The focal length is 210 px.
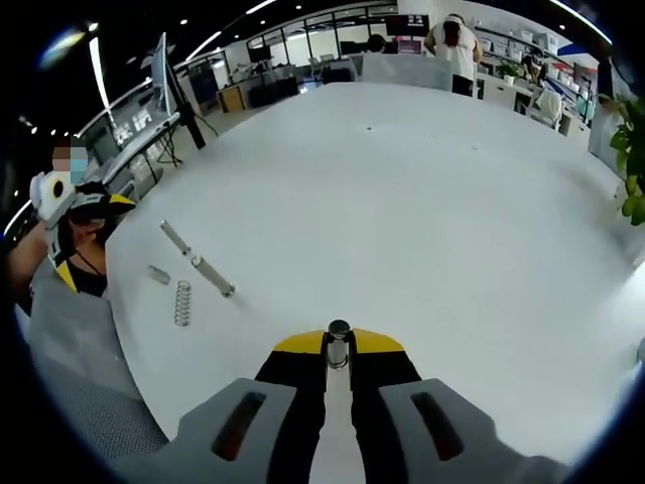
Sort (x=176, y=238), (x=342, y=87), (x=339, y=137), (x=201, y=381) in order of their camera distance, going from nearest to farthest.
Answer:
(x=201, y=381) < (x=176, y=238) < (x=339, y=137) < (x=342, y=87)

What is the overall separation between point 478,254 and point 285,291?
0.655 feet

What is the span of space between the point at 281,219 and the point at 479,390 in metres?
0.278

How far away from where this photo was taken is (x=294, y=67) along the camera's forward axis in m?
4.064

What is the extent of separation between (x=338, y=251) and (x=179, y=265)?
0.216 m

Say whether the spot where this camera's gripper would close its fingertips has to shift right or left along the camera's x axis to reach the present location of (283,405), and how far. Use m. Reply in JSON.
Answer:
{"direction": "left", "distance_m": 0.019}

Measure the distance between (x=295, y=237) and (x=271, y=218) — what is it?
5.2cm

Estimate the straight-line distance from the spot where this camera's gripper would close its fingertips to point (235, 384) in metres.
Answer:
0.079

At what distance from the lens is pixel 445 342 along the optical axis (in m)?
0.140

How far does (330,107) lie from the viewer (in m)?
0.577

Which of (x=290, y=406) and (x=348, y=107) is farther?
(x=348, y=107)

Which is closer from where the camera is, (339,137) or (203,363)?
(203,363)

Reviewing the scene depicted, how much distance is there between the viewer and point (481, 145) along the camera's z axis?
0.333 m

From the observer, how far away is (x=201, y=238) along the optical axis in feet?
0.863

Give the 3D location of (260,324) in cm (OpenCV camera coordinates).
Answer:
(-6.5, 7.9, 17.5)

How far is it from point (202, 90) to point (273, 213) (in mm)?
6053

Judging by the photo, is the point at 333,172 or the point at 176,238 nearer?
the point at 176,238

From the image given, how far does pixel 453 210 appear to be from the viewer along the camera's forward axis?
23.0 cm

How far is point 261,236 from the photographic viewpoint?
246 millimetres

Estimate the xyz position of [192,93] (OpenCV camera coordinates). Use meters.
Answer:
(-3.560, -3.693, 3.656)

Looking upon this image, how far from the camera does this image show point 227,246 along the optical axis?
0.244 meters

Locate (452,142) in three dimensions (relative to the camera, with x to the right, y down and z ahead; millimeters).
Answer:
(238, -187, 345)

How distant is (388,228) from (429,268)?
0.065 meters

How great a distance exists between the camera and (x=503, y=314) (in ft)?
0.459

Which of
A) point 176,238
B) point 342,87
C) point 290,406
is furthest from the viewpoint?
point 342,87

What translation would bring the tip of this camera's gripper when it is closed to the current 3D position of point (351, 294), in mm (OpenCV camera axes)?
(13, -11, 58)

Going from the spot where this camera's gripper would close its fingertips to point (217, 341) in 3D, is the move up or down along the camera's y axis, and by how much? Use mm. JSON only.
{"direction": "down", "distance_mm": 38}
